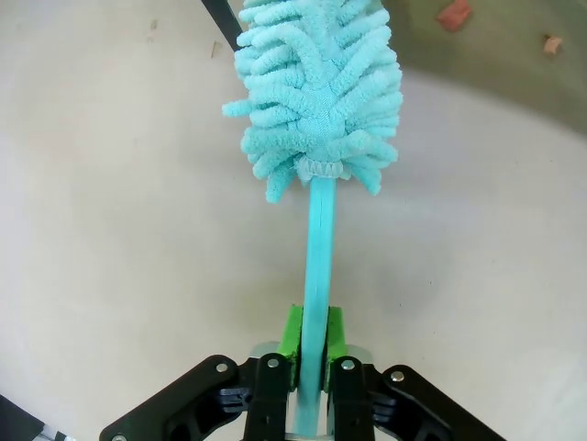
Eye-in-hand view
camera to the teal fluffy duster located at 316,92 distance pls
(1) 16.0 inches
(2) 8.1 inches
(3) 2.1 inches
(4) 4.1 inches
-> (4) 4.1 inches
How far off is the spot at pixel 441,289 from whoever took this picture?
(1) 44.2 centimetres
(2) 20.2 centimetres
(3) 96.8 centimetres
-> (2) 20.2 centimetres
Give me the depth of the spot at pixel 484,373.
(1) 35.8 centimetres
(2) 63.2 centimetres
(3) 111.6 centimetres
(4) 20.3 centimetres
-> (4) 20.3 centimetres
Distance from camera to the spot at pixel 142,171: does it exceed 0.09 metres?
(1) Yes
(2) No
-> (1) Yes
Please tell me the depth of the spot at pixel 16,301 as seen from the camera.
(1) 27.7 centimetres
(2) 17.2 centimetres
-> (1) 27.7 centimetres
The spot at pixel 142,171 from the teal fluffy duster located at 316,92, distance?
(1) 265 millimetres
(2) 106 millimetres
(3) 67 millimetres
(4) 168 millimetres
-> (4) 168 millimetres
